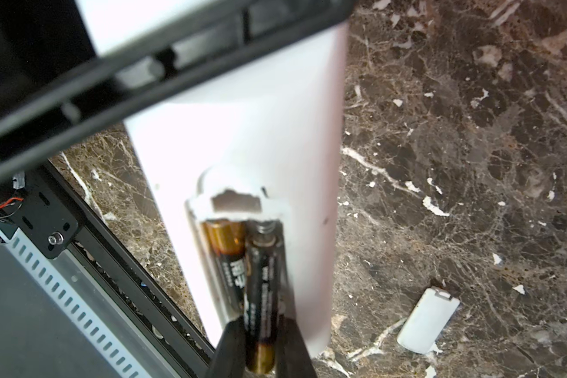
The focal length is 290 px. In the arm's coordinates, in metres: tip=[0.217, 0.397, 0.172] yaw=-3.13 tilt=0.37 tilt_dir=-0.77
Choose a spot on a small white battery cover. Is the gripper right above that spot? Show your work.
Small white battery cover: pixel (436, 307)
Spot straight below the gripper: (254, 336)
Offset right in the image ≈ 0.105 m
Offset up in the image ≈ -0.077 m (measured in the arm's xy plane; from this camera angle, the point appears above the landing spot)
Image right, in the arm's axes = (cos(yaw), sin(yaw)) = (cos(-3.13), sin(-3.13)) = (-1.000, -0.012)
Image up, in the arm's axes = (-sin(yaw), cos(yaw)) = (0.012, -1.000)
Move = offset right * image right + offset up * image up = 0.105 * (-1.000, -0.012) + (-0.077) * (0.012, -1.000) = (-0.106, 0.076) m
Goal = tip + move = (0.217, 0.397) + (-0.106, 0.076) = (0.111, 0.473) m
Distance to move = sqrt((-0.106)^2 + 0.076^2) = 0.130 m
Lined up (within 0.02 m)? 0.130 >= 0.02, so no
